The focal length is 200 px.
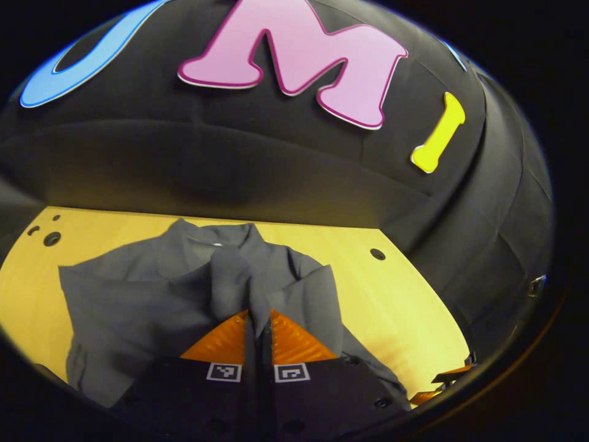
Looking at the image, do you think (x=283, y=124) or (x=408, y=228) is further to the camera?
(x=408, y=228)

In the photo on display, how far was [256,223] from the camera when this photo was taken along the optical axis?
1.490 ft

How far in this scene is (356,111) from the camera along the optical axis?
0.924ft

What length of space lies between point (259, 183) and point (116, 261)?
1.010 ft

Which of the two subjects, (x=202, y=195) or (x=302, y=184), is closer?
(x=202, y=195)

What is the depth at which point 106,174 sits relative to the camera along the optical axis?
226 mm

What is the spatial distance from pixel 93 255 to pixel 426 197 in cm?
93.3

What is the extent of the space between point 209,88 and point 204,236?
0.304 meters

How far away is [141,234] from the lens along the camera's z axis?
0.991ft

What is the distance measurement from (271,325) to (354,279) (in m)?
0.333

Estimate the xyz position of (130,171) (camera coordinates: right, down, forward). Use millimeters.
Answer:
(-282, -104, 246)

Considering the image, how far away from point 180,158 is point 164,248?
0.602 feet

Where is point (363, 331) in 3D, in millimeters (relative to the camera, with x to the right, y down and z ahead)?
(134, 219, 287)

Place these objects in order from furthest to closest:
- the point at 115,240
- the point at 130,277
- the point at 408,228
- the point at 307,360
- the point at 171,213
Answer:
the point at 408,228 > the point at 171,213 > the point at 115,240 > the point at 130,277 > the point at 307,360

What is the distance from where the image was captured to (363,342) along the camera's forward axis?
26.3cm

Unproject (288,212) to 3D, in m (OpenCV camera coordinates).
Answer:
(-0.014, -0.023, 0.449)

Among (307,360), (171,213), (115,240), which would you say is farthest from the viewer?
(171,213)

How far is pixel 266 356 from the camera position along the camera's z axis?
0.075 metres

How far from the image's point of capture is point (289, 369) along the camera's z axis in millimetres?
63

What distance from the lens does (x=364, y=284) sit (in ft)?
1.312

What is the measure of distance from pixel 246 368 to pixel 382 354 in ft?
1.065

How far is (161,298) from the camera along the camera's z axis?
20.4cm

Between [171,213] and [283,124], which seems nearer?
[283,124]
